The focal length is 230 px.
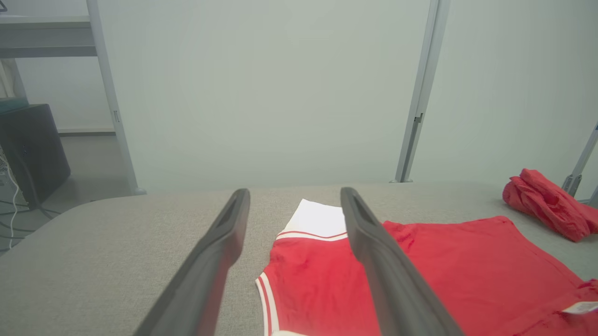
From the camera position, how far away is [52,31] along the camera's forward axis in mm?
625

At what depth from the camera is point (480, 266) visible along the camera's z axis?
0.978ft

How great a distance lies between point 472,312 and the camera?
24.1cm

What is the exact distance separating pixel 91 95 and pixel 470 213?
9.650ft

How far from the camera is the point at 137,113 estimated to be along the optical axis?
2.235 feet

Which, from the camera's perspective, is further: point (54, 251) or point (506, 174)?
point (506, 174)

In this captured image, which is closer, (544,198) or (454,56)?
(544,198)

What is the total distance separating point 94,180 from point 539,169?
8.290 feet

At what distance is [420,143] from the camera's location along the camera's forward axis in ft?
2.876

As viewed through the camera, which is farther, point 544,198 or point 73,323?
point 544,198

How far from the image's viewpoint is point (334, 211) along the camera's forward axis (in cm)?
40.9

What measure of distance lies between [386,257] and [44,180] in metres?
1.805

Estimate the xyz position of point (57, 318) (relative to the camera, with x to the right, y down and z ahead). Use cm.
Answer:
(-25.2, 14.5, 22.0)

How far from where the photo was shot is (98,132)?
239.0 centimetres

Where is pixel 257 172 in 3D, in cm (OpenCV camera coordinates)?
(-15.1, -2.2, 81.7)

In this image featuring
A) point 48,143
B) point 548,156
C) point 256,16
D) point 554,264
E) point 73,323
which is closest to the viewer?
point 73,323

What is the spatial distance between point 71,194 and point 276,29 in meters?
1.533

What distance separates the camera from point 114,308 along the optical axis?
9.15 inches

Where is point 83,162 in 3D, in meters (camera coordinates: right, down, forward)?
(-1.689, -0.127, 1.730)

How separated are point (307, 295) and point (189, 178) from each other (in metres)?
0.676

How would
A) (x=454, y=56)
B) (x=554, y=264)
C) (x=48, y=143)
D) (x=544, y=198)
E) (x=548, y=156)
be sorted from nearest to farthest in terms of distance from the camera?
1. (x=554, y=264)
2. (x=544, y=198)
3. (x=454, y=56)
4. (x=548, y=156)
5. (x=48, y=143)

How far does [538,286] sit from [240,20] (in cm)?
82.3

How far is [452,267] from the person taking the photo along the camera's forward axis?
0.961 ft
